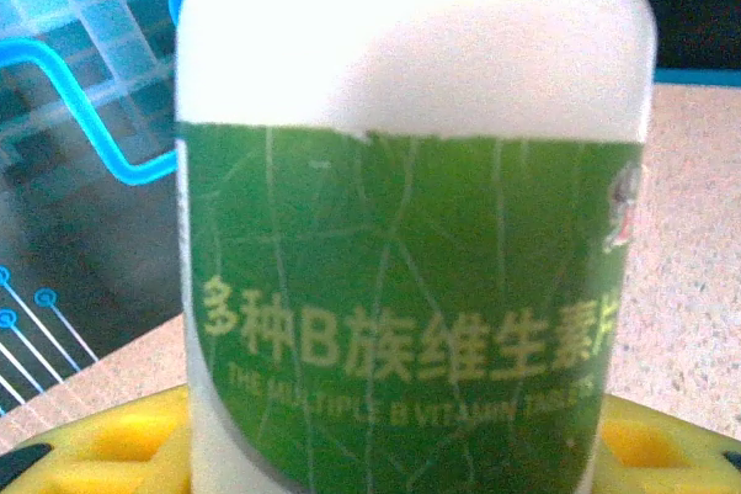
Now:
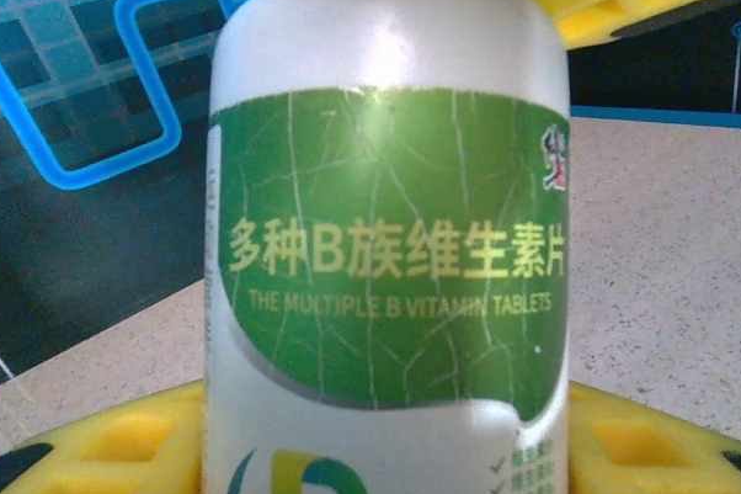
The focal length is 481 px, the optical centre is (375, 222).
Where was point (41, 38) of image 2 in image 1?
[101, 37]
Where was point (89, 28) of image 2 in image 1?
[145, 23]
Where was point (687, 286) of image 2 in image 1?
out of view
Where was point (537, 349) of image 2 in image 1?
moved
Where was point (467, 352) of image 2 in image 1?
moved
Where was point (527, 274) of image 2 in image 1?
moved
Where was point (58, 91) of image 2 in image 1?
[121, 88]
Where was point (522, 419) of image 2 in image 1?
moved
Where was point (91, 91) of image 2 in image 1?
[151, 86]
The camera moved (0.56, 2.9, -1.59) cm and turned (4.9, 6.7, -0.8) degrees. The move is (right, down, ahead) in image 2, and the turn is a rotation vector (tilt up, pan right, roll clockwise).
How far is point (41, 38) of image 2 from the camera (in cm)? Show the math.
Same point in image 1: (101, 37)
Lens distortion: small
Without the rotation = (101, 37) rotated by (-4.9, -6.7, 0.8) degrees = (33, 66)
Shift in y = 66 - 38 = 28 px
Pixels from centre = 66 - 222 = -156 px
Depth = (focal length * move down - pixels from centre * move ahead) / shift = (481 * 2.9 - (-156) * (-1.59)) / 28 = (1394.9 - 248.04) / 28 = 1146.86 / 28 = 41.0 cm
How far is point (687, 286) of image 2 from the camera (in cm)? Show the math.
Same point in image 1: out of view, so can't triangulate
Estimated depth ~ 33.1 cm
